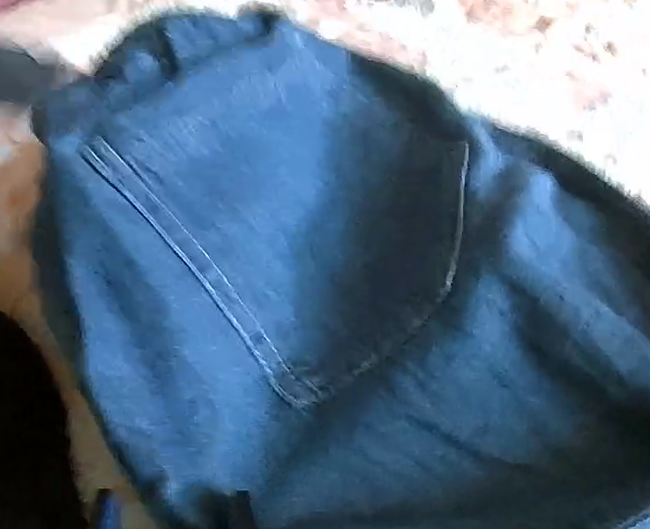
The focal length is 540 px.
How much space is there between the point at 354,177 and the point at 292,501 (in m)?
0.106

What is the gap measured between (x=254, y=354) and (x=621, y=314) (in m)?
0.105

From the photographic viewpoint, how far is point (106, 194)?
140 millimetres

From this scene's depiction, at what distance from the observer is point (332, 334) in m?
0.151

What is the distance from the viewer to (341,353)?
0.483ft

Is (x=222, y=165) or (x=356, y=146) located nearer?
(x=222, y=165)

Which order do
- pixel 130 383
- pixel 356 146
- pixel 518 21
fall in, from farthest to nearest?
pixel 518 21
pixel 356 146
pixel 130 383

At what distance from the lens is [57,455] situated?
163mm

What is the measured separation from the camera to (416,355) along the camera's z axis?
0.138 metres

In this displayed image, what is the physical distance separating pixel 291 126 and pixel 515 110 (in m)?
0.139

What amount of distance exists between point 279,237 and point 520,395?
8.3cm

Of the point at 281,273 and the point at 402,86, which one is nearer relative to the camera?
the point at 281,273

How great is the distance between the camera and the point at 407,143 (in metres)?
0.187

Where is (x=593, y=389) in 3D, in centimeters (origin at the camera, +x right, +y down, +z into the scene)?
(7.1, 2.7, 12.6)

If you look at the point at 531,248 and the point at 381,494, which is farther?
the point at 531,248

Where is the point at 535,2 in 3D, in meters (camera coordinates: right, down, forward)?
(0.188, -0.220, 0.391)

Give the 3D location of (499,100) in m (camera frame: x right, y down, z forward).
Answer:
(0.096, -0.088, 0.270)

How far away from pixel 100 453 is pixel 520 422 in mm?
132

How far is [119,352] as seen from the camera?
0.419 ft

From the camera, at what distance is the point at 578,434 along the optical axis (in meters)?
0.123

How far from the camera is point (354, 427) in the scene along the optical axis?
133 millimetres

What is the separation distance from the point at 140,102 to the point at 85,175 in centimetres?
4.0

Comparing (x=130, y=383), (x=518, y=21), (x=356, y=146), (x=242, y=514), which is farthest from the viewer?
(x=518, y=21)
